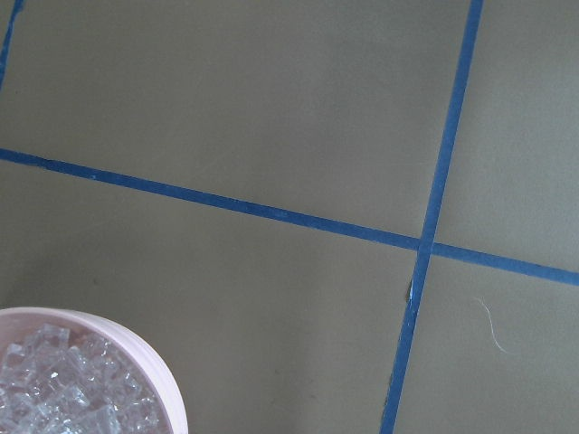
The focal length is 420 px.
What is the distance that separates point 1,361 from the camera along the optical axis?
319mm

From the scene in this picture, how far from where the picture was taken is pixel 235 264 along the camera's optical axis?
13.91 inches

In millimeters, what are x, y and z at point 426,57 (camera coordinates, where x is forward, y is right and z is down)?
(352, 114, -133)

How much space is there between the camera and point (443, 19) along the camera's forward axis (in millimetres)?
353

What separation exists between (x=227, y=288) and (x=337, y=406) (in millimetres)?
131

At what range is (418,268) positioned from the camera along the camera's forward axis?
34.2cm

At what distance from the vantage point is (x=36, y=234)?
1.208 ft

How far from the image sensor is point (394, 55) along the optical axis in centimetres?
35.4

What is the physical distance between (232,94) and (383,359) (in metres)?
0.256

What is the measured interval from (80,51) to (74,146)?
8.6 cm

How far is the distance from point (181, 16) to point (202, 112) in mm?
89

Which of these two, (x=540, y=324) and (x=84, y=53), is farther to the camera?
(x=84, y=53)

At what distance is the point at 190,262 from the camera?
35.6 centimetres

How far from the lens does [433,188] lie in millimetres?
345

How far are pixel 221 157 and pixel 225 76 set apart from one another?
0.235 ft

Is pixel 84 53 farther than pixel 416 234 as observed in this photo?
Yes

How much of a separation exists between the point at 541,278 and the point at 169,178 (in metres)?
0.318

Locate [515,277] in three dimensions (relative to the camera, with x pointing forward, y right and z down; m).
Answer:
(0.336, 0.181, 0.050)

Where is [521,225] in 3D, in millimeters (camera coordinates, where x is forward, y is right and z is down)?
(338, 187, 8)

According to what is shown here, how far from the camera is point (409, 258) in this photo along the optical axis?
343mm
